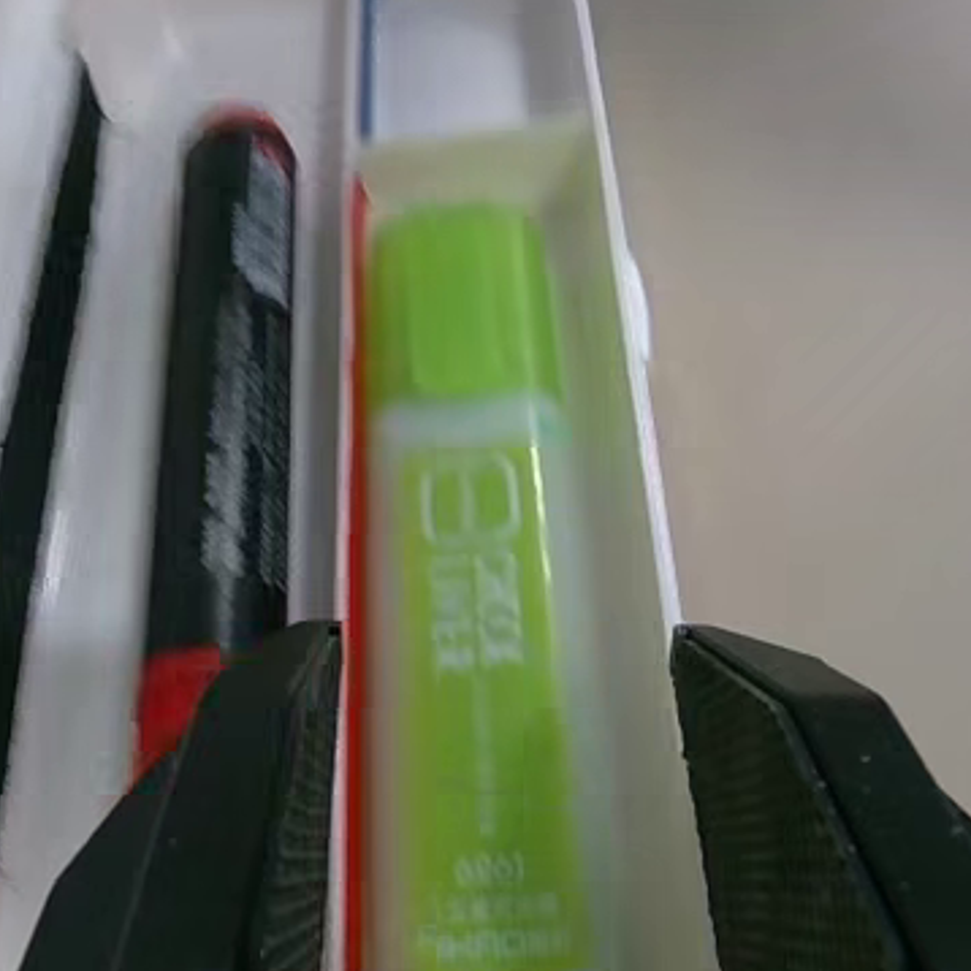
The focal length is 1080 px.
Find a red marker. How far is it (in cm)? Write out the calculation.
Pixel: (212, 446)
Opposite edges: (162, 440), (289, 450)
Size in pixels = sqrt((289 - 162)^2 + (450 - 440)^2) = 127 px
True size: about 1.6 cm
Distance = focal length * true size / size in pixels = 1080 * 1.6 / 127 = 13.6 cm
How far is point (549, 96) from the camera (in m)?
0.17
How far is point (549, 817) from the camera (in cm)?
10.8
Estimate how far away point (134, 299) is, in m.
0.16
